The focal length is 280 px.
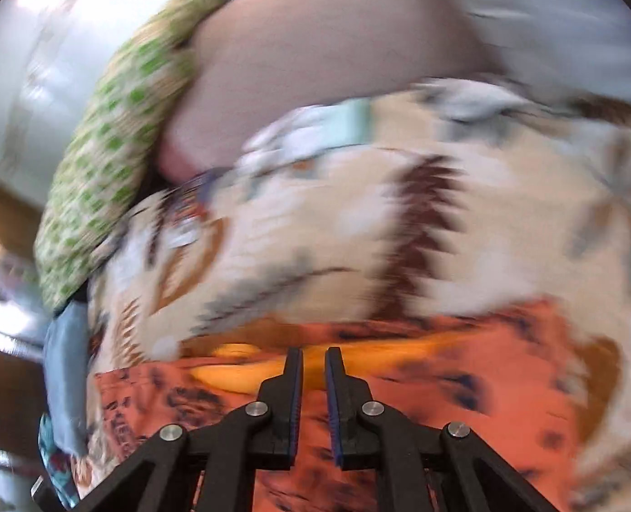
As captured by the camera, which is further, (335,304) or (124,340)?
(124,340)

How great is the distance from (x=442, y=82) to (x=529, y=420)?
0.951ft

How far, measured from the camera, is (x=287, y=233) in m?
0.269

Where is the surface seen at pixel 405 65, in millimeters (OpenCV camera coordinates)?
(102, -220, 251)

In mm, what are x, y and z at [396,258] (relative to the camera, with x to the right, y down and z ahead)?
(61, 1, 205)

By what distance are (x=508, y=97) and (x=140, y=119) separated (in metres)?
0.407

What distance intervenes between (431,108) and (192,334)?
1.155 feet

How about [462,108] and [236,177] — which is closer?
[462,108]

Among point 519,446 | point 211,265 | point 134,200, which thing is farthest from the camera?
point 134,200

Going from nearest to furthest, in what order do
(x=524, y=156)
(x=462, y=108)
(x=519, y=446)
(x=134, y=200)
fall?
(x=519, y=446), (x=524, y=156), (x=462, y=108), (x=134, y=200)

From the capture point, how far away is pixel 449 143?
0.727ft

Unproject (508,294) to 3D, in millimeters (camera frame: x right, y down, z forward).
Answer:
(131, 23, 155)

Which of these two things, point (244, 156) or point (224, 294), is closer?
point (224, 294)

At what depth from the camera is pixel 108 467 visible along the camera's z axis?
0.845 feet

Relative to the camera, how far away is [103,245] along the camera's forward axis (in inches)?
16.81

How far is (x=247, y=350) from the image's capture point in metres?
0.218

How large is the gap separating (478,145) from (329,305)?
0.195 metres

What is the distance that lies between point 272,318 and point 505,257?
19.1 cm

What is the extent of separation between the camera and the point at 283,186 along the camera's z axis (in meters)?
0.302

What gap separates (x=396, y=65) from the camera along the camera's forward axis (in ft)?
0.832

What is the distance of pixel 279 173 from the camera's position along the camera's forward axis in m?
0.315

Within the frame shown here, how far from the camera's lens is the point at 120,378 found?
23.3 cm

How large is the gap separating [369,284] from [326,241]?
5.8cm
